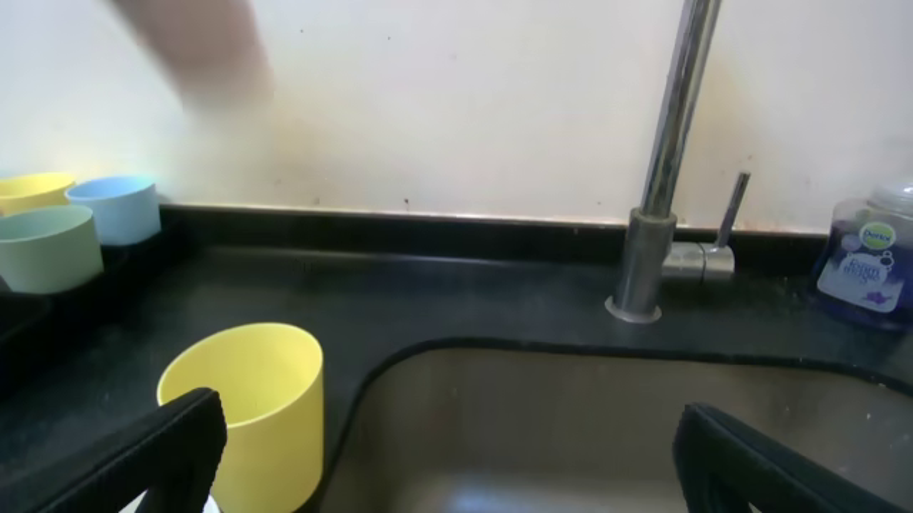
How much more must the gripper move forward for its fingers to be level with the soap bottle seen at [869, 257], in m?

0.274

Move the jaws to point at the yellow cup seen at [244, 406]: how far each way, in m? Use signs: + is right and up.

(-0.118, -0.119)

find the forward offset of the faucet seen at [671, 171] from the fingertips along the tool axis
(in m)

0.277

Sideways adjustment for the soap bottle seen at [869, 257], in m? Use signs: + is right.

0.340

